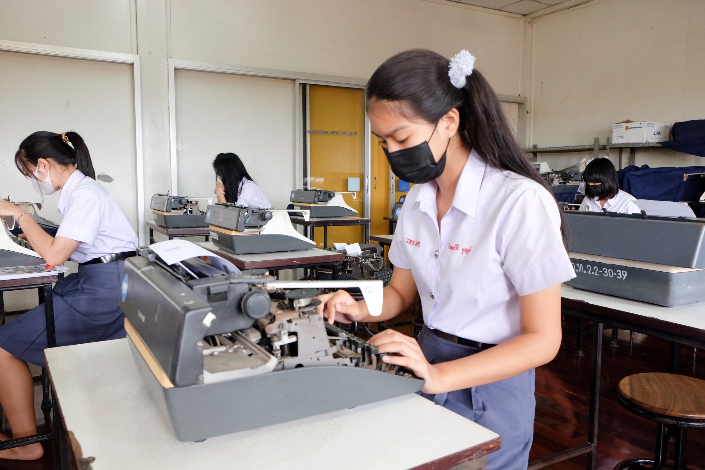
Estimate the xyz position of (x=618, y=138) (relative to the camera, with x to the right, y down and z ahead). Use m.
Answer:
(2.72, -0.99, 5.17)

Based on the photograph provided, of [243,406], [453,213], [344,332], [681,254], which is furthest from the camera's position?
[681,254]

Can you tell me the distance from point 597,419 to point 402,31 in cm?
502

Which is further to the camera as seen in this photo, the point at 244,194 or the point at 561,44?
the point at 561,44

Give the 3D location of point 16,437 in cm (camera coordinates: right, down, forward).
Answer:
(-122, 74, 184)

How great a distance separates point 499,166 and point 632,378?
1027 mm

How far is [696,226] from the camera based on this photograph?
1374mm

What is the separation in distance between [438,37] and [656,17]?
2.27 metres

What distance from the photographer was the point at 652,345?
3527mm

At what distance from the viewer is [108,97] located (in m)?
4.46

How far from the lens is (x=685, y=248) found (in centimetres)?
139

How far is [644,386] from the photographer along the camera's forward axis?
156 centimetres

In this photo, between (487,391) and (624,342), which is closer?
(487,391)

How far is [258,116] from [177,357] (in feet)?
15.5

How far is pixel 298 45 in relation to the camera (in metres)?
5.26

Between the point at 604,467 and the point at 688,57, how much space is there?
4581 mm

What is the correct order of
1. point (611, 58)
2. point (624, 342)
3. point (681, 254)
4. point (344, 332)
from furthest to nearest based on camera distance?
1. point (611, 58)
2. point (624, 342)
3. point (681, 254)
4. point (344, 332)

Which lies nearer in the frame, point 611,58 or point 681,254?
point 681,254

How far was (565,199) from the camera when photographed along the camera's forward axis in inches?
204

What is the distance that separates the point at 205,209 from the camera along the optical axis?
14.8 ft

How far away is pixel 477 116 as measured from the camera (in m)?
1.02

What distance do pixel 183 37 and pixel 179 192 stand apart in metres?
1.45

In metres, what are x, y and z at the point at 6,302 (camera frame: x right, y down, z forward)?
(-2.87, 0.56, 4.18)
